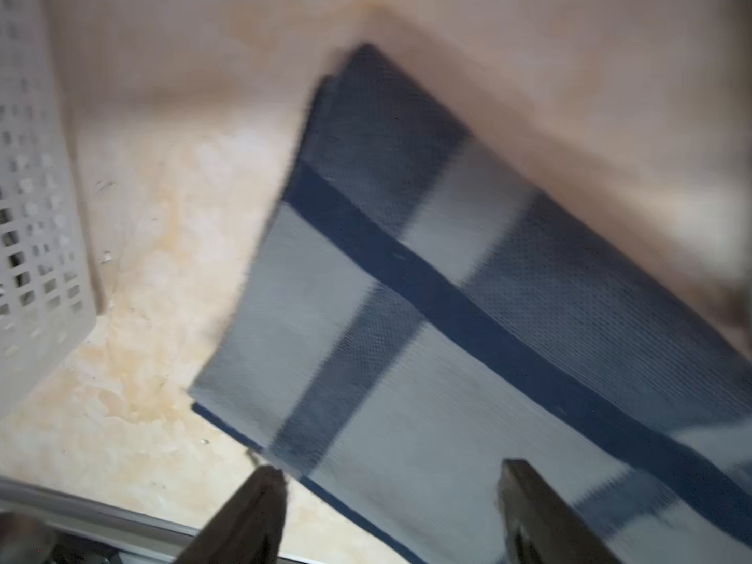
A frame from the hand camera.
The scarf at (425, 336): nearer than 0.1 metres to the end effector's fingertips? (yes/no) yes
